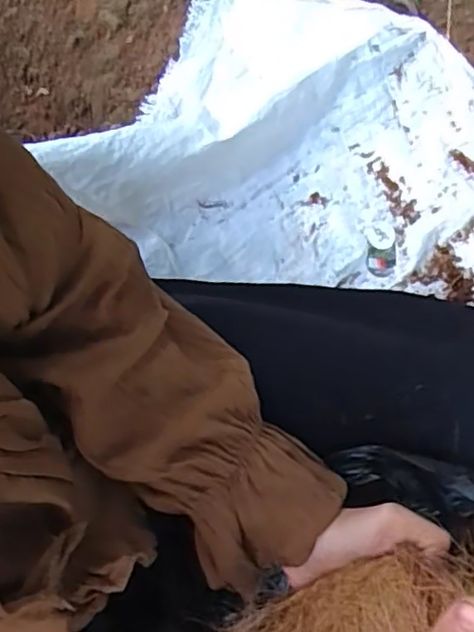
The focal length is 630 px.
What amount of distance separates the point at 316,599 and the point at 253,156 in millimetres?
403

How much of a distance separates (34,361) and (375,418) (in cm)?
25.3

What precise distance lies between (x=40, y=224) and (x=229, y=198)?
12.61 inches

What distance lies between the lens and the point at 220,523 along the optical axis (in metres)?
0.398

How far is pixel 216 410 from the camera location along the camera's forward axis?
0.385 meters

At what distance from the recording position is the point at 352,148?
25.85 inches

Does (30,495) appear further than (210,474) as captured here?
No

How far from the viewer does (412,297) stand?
0.622 meters

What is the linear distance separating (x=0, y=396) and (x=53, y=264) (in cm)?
9.1

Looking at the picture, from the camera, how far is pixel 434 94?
2.187 ft

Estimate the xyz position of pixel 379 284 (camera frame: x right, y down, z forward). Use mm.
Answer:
(141, -32, 636)

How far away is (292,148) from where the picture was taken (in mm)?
644

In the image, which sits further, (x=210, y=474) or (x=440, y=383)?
(x=440, y=383)

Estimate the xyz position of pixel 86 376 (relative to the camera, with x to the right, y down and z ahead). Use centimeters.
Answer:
(-8.4, 3.3, 34.8)

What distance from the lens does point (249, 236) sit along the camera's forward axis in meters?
0.646

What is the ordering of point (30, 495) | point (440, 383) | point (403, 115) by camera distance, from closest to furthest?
point (30, 495) → point (440, 383) → point (403, 115)

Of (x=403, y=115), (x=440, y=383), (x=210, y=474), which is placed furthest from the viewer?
(x=403, y=115)

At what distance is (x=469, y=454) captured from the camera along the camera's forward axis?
18.64 inches

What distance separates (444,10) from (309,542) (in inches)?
23.24

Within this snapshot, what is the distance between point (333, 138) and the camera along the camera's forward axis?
662 millimetres

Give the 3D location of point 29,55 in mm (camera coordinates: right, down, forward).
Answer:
(-225, -282, 670)

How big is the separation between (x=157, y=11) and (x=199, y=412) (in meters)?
0.503
